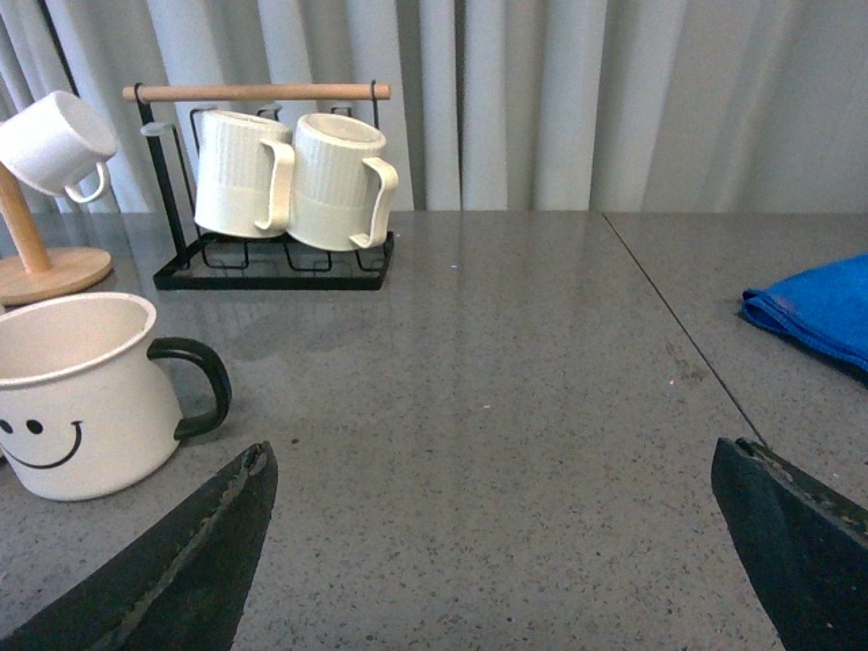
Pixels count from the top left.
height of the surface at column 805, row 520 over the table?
It's 16.1 centimeters up.
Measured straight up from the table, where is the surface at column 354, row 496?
Its height is 0.0 centimeters.
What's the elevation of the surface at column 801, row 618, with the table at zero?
Its height is 14.7 centimeters.
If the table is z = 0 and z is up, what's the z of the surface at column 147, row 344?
Its height is 7.7 centimeters.
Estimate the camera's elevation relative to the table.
The camera is at 22.4 centimeters.
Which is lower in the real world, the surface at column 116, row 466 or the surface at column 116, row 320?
The surface at column 116, row 466 is lower.
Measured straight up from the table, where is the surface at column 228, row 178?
It's 11.0 centimeters up.
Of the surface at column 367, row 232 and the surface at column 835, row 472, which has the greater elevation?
It's the surface at column 367, row 232.
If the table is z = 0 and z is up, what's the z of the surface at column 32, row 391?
It's 7.7 centimeters up.
